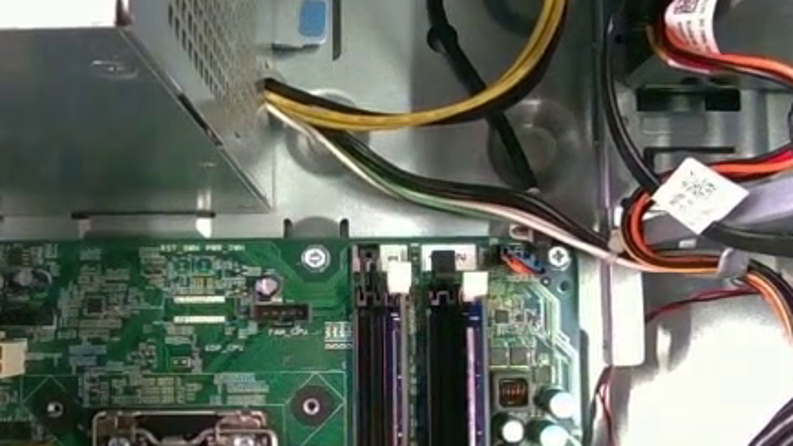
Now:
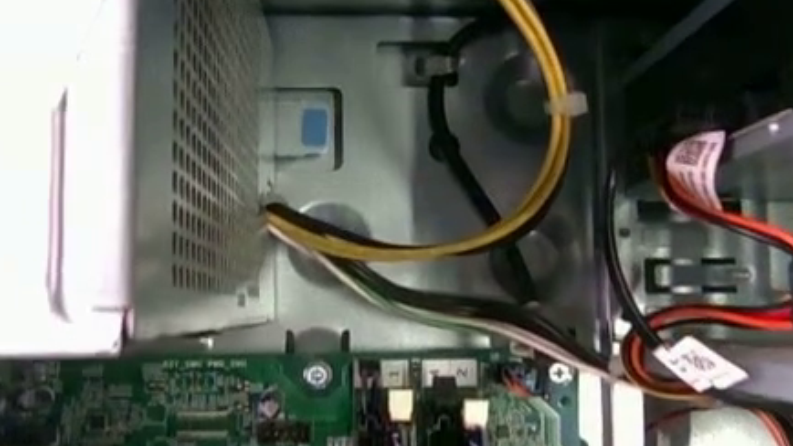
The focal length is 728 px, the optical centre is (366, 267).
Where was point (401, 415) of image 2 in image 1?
[399, 288]
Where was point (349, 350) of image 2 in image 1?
[348, 236]
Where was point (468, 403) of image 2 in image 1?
[467, 274]
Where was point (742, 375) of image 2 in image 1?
[741, 195]
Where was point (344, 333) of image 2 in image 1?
[342, 222]
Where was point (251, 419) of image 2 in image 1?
[248, 303]
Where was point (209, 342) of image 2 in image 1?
[207, 226]
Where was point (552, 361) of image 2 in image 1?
[551, 242]
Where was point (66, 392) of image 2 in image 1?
[63, 275]
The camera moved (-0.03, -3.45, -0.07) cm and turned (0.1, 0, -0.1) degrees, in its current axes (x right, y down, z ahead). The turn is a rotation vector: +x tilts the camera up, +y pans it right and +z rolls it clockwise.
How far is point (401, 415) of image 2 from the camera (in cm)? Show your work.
Match in image 1: (399, 288)
Lens distortion: small
With the camera's turn undone = (399, 288) rotated by (-0.1, 0, 0.1) degrees = (399, 289)
Shift in y = 289 - 415 = -126 px
Pixels from centre = 289 - 267 = 22 px
Depth = (focal length · move down - pixels from centre · move ahead) / shift = (728 · (-3.45) - 22 · (-0.07)) / (-126) = (-2511.6 - (-1.54)) / (-126) = -2510.06 / (-126) = 19.9 cm
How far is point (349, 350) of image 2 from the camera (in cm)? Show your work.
Match in image 1: (348, 236)
Lens distortion: small
With the camera's turn undone = (348, 236) rotated by (-0.1, 0, 0.1) degrees = (348, 237)
Shift in y = 237 - 350 = -113 px
Pixels from centre = 237 - 267 = -30 px
Depth = (focal length · move down - pixels from centre · move ahead) / shift = (728 · (-3.45) - (-30) · (-0.07)) / (-113) = (-2511.6 - 2.1) / (-113) = -2513.7 / (-113) = 22.2 cm
